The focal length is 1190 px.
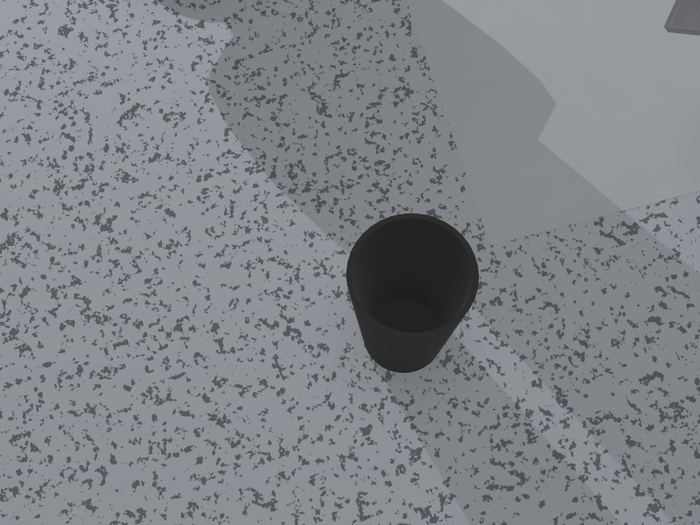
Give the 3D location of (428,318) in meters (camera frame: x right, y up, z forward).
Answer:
(0.048, -0.034, 0.722)

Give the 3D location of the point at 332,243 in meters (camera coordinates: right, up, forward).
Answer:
(-0.011, 0.012, 0.743)

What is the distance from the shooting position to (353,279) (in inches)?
24.62

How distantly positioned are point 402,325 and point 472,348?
45 millimetres

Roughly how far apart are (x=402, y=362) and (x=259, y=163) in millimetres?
170

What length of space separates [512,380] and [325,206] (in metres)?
0.159

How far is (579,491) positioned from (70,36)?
1.443ft

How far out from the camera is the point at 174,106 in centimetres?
77.5

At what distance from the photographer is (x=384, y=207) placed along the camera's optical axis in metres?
0.751

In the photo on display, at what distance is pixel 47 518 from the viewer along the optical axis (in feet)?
2.243

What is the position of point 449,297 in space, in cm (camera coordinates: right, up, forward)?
(5.7, -2.0, 68.1)

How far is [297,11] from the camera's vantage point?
800mm

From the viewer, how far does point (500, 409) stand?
707 millimetres

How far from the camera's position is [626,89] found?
781mm

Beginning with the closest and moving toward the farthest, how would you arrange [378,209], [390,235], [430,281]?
[390,235] → [430,281] → [378,209]

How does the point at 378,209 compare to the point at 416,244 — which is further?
the point at 378,209

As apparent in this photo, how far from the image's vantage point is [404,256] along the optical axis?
673mm

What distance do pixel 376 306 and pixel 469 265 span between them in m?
0.106

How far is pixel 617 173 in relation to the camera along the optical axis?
760 mm

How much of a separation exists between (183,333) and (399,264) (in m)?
0.142

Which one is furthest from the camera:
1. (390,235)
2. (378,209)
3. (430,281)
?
(378,209)

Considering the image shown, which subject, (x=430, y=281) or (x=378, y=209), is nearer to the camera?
(x=430, y=281)
